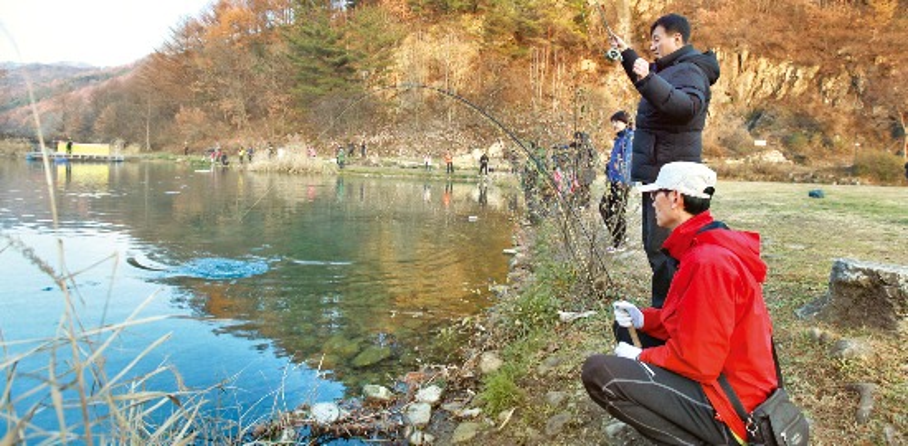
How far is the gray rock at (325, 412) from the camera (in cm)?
390.0
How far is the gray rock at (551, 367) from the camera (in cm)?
390.0
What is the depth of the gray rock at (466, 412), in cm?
376.0
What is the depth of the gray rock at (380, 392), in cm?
426.6
